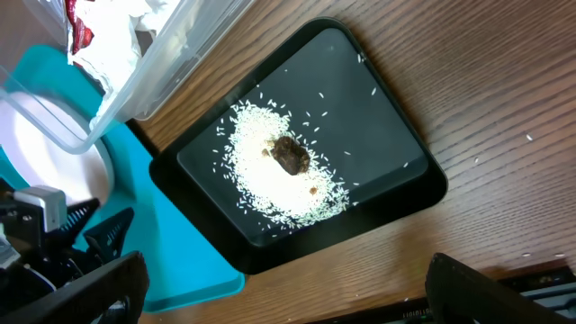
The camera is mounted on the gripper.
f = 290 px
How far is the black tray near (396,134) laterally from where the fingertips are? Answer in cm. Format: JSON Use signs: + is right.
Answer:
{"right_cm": 10.3}
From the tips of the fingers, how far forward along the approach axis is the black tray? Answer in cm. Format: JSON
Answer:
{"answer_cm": 18.8}
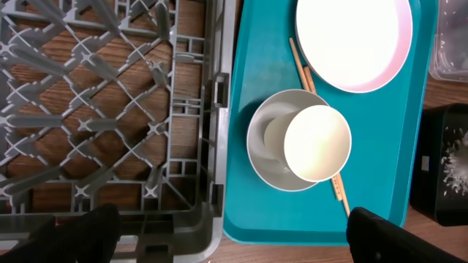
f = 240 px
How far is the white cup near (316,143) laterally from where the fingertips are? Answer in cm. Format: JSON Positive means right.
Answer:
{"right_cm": 8.4}
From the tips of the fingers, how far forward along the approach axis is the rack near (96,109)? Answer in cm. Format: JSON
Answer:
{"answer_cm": 16.7}
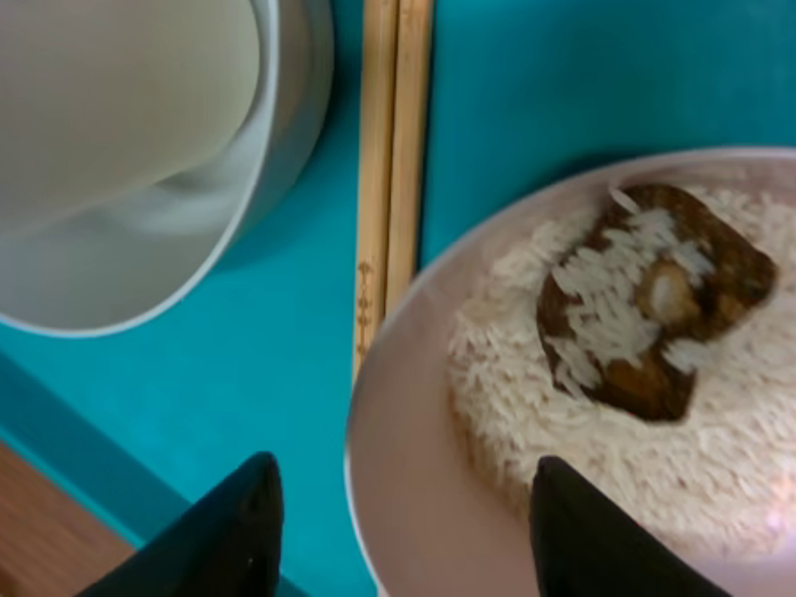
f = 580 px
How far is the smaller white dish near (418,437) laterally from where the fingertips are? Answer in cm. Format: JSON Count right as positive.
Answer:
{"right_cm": 0.3}
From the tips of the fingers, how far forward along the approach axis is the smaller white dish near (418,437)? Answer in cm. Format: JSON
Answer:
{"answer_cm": 2.4}
